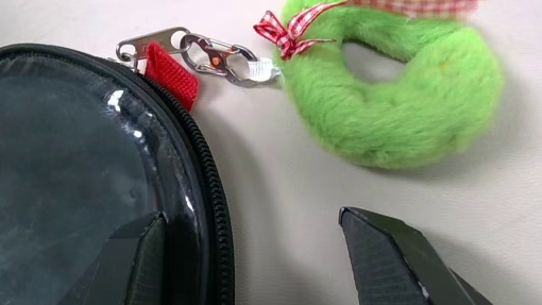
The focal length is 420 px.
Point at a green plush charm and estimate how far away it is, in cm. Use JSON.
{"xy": [415, 119], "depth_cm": 9.5}
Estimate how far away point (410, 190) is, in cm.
11.1
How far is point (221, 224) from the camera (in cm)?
9.9
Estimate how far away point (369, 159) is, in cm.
10.1
